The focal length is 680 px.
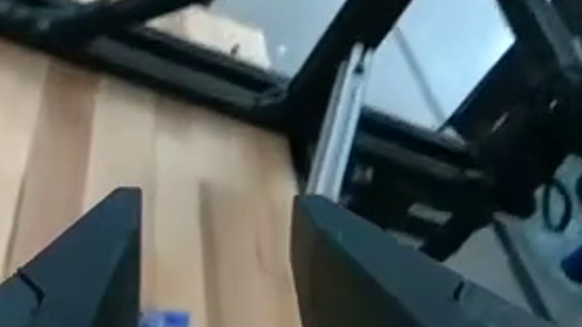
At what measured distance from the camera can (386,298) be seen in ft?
0.246

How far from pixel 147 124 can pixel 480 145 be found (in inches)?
14.63

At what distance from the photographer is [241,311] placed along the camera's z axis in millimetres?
461

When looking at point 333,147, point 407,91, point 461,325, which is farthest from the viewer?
point 407,91

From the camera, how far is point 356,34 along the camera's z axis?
1.927 feet

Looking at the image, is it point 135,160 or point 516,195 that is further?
point 516,195

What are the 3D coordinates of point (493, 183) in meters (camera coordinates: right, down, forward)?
(0.201, 0.018, 0.741)

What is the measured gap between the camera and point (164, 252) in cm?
46.0

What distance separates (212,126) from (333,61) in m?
0.120

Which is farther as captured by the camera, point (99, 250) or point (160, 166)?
point (160, 166)

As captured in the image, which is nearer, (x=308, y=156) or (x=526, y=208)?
(x=308, y=156)

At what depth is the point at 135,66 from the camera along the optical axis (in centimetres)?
57.5

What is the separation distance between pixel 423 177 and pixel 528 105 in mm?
120

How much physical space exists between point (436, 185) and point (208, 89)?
0.259 metres

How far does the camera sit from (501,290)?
7.262ft

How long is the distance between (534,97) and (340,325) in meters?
0.656

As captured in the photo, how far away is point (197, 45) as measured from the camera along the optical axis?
0.640m

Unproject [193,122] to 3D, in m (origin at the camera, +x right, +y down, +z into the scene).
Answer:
(-0.085, -0.036, 0.584)

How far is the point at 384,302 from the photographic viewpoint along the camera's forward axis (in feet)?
0.247

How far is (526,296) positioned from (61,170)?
204.7cm

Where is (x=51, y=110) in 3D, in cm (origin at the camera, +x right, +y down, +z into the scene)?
(-18.3, -4.0, 49.7)

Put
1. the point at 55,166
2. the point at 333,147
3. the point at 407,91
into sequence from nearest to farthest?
1. the point at 55,166
2. the point at 333,147
3. the point at 407,91

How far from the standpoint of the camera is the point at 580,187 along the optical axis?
56.8cm
